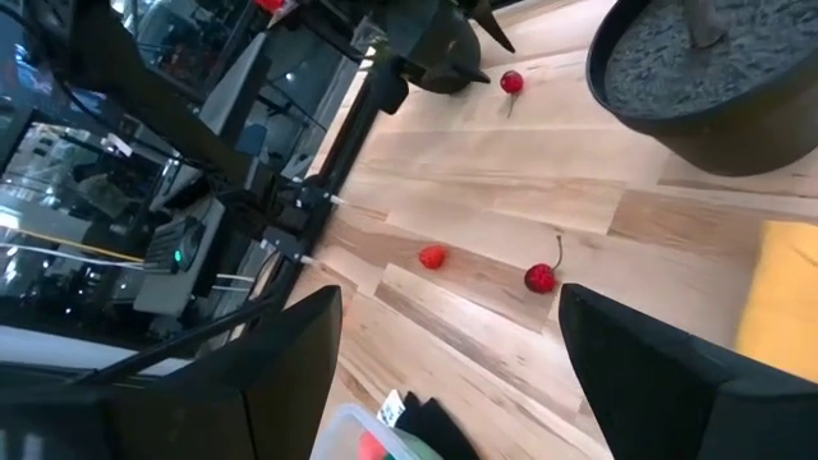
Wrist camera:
For the part of the big pot located at (739, 138) to be kept by the crop, which half of the frame should be trimmed off, left or right?
A) right B) left
B
If the stem located at (706, 24) gets towed away from the middle of the image, which side goes first, right or left?
A) left B) right
B
Suppose the red berry located at (513, 78) and the stem located at (706, 24) trade spots. Would the red berry located at (513, 78) then be the one farther left in the image?
A) no B) yes
A
Should someone push the red berry located at (513, 78) rightward, as the camera sees it, to bring it within the gripper's reach?
A) yes B) no
B
